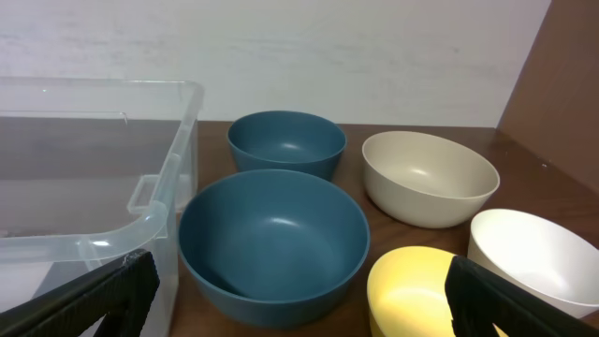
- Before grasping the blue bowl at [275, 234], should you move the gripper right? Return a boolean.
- false
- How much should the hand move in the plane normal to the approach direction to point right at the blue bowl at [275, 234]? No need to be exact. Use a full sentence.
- Aligning the claw with the blue bowl at [275, 234] in the gripper's frame takes 2 cm to the left and 14 cm down.
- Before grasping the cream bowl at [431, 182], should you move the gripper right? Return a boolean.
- true
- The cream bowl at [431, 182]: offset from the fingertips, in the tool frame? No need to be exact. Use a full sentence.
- Using the gripper's own axes, the move from the fingertips to the cream bowl at [431, 182] is 20 cm to the right, 13 cm down and 33 cm forward.
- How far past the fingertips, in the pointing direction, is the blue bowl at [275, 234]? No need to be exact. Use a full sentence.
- Counting only the direction the gripper points, the blue bowl at [275, 234] is ahead of the jaw tips by 20 cm.
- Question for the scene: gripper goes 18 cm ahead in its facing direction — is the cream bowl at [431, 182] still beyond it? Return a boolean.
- true
